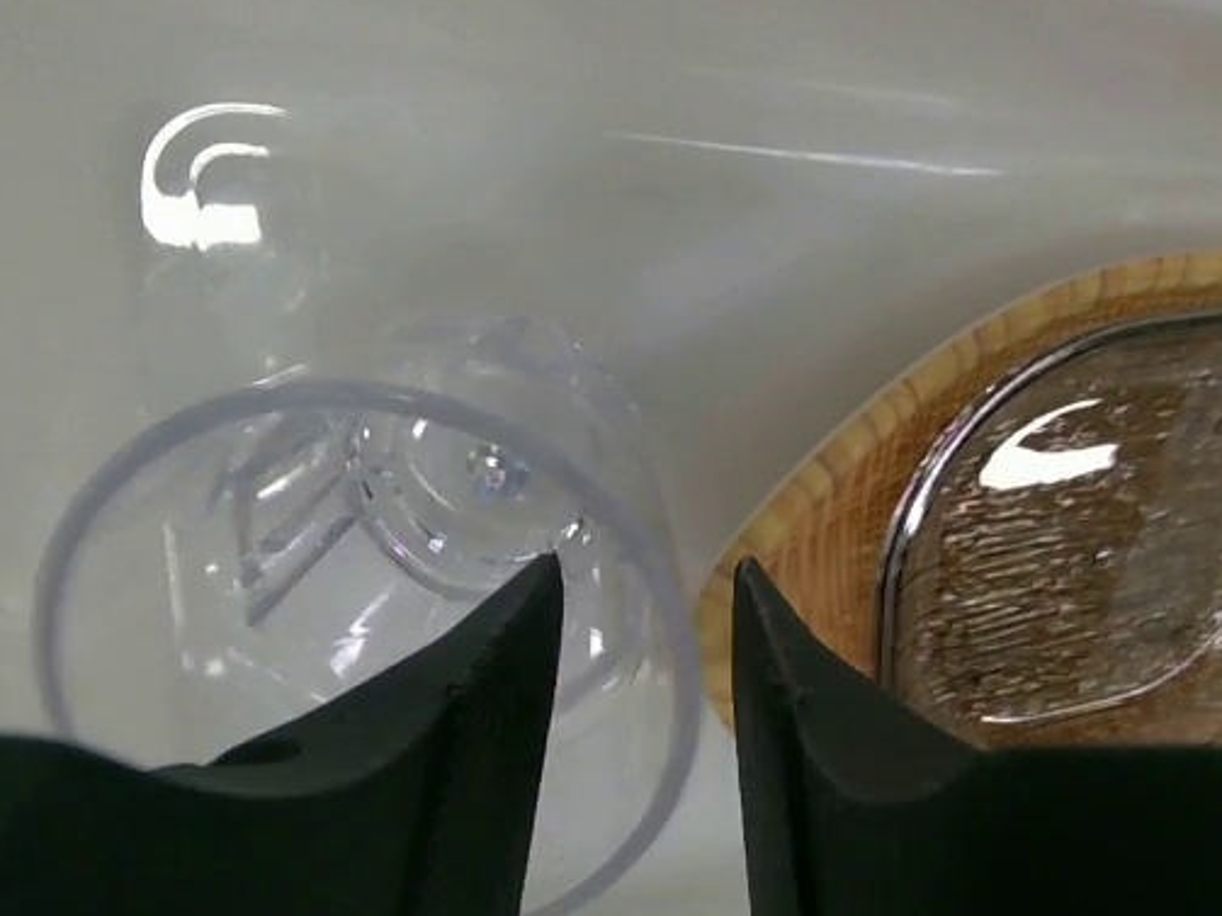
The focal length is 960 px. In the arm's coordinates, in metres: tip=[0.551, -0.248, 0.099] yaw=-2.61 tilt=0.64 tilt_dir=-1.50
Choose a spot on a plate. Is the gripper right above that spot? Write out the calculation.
Plate: pixel (863, 489)
Going straight down, the gripper lands at: (553, 440)
Error right in the picture ~ 0.067 m
Error up in the picture ~ -0.012 m
Picture right, in the arm's axes = (cos(yaw), sin(yaw)) = (cos(-2.61), sin(-2.61)) = (-0.862, -0.507)
Picture up, in the arm's axes = (-sin(yaw), cos(yaw)) = (0.507, -0.862)
Move = error right * picture right + error up * picture up = 0.067 * (-0.862, -0.507) + (-0.012) * (0.507, -0.862) = (-0.064, -0.024) m
Goal = tip + move = (0.551, -0.248) + (-0.064, -0.024) = (0.487, -0.272) m
Length of the move = sqrt((-0.064)**2 + (-0.024)**2) = 0.068 m
Lined up (within 0.02 m)? 0.068 >= 0.02, so no
